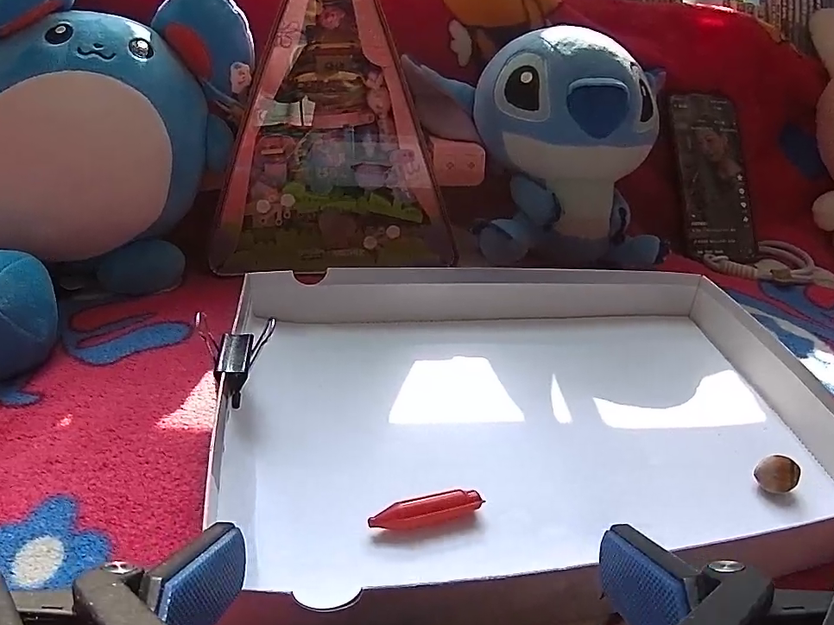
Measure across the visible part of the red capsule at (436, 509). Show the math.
Actual size ≈ 4.7 cm
Edges: (368, 525), (482, 499)
Size in pixels = √((482 − 368)² + (525 − 499)²) = 117 px
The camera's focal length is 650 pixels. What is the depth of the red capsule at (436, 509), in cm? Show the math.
Distance = focal length × actual size / size in pixels = 650 × 4.7 / 117 = 26.1 cm
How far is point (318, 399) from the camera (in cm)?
31.1
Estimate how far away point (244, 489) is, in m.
0.247
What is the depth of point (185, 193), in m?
0.407
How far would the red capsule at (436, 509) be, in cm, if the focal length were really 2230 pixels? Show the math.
Distance = focal length × actual size / size in pixels = 2230 × 4.7 / 117 = 89.6 cm
